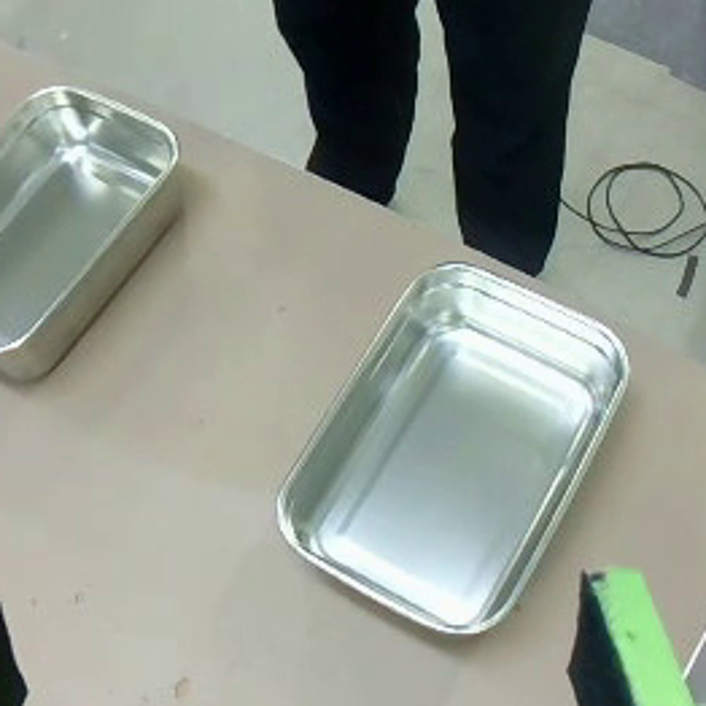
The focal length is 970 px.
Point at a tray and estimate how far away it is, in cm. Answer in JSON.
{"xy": [435, 480], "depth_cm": 52.5}
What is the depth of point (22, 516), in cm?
55.0
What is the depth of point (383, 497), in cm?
52.5
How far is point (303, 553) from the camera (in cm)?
48.6
